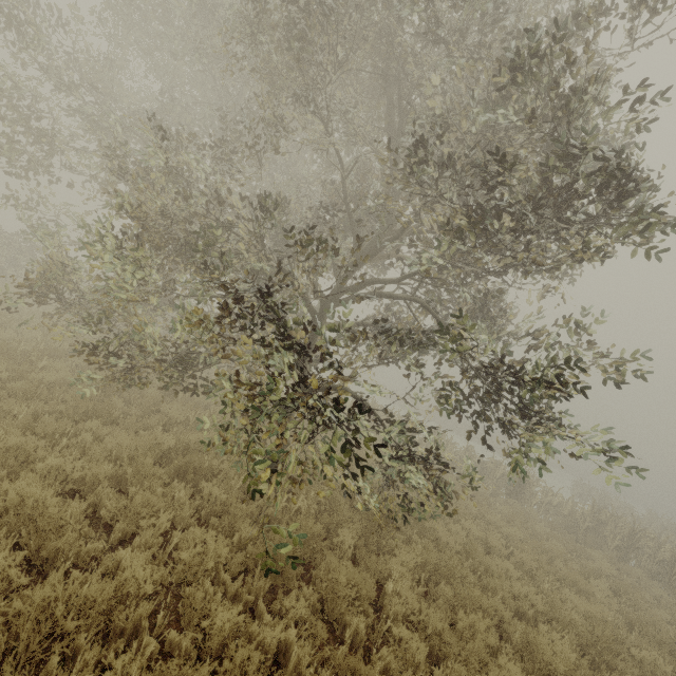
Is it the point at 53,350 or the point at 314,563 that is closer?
the point at 314,563

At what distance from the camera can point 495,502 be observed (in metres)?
14.3

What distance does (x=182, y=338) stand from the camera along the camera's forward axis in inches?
154

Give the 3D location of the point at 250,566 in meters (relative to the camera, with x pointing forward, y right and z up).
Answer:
(4.73, -1.22, -3.20)

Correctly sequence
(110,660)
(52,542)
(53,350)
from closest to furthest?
(110,660) < (52,542) < (53,350)

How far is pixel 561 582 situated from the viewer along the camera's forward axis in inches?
343

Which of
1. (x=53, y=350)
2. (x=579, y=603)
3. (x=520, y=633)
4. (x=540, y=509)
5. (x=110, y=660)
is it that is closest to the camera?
(x=110, y=660)

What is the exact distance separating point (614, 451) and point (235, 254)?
681 centimetres

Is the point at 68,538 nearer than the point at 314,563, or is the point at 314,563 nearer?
the point at 68,538

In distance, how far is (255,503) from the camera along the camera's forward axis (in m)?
5.98

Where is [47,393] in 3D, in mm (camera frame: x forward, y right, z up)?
(6695, -5764, -1098)

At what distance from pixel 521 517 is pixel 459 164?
498 inches

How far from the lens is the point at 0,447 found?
187 inches

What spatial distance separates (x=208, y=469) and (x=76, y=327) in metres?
3.61

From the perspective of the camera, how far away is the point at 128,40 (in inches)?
498

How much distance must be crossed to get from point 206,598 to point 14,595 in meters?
1.76

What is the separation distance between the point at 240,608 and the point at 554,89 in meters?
6.61

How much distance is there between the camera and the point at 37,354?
26.3 ft

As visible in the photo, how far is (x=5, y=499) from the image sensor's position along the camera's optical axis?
4148 millimetres

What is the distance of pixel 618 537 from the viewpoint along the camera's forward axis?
13188mm

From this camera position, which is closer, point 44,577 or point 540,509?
point 44,577

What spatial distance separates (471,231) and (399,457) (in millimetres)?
3703

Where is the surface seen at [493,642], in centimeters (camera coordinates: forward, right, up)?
(492, 227, -444)
